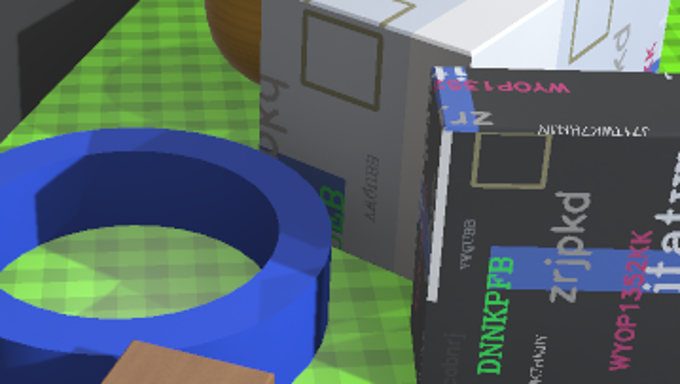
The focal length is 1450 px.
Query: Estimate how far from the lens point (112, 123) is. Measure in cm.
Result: 45.3 cm from the camera.
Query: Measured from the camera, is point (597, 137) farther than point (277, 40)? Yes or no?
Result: no
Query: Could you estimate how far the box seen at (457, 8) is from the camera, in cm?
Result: It's 36.6 cm away.
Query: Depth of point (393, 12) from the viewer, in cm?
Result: Looks like 36.2 cm.
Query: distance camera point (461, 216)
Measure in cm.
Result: Maybe 31.8 cm.
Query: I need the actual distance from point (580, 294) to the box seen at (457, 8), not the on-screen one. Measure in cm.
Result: Around 8.2 cm.
